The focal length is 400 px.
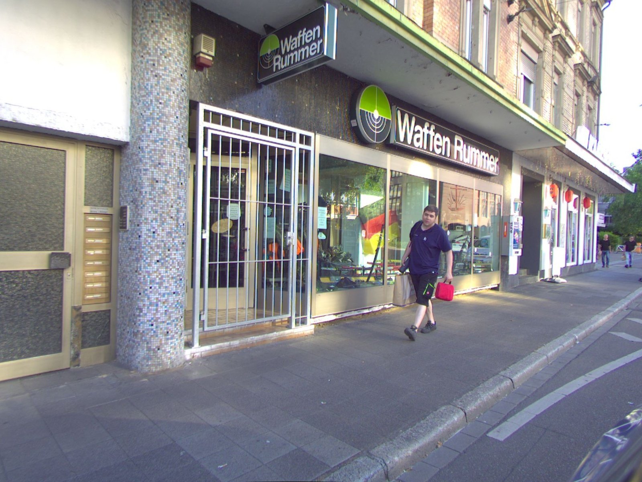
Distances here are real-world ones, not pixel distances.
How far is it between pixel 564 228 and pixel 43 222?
16.4 meters

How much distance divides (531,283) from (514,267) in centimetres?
96

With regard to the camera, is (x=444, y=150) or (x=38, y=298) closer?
(x=38, y=298)

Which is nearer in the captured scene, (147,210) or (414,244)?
(147,210)

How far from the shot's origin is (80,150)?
12.6 feet

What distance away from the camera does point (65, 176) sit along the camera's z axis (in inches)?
146

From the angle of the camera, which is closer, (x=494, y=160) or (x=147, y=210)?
(x=147, y=210)

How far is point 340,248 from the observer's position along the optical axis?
26.0 feet

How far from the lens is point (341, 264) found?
7227 millimetres

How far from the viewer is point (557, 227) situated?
14.9 meters

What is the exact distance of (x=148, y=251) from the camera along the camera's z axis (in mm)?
3714

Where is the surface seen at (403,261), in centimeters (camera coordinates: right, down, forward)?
(121, 29, 601)

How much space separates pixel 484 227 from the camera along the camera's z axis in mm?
11139

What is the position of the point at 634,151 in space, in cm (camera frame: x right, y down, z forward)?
(4059, -1122, 5415)

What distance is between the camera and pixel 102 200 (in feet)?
13.0

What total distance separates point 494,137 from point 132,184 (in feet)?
28.8

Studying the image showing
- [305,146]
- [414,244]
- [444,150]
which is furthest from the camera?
[444,150]

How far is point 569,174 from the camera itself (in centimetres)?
1551

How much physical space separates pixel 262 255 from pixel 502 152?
25.3 feet

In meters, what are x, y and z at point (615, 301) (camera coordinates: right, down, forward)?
(6.69, 1.33, 9.54)

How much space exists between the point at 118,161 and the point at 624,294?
40.2ft

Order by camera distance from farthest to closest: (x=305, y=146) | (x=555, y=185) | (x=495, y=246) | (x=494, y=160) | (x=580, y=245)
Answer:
(x=580, y=245) → (x=555, y=185) → (x=495, y=246) → (x=494, y=160) → (x=305, y=146)

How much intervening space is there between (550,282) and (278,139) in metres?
10.8
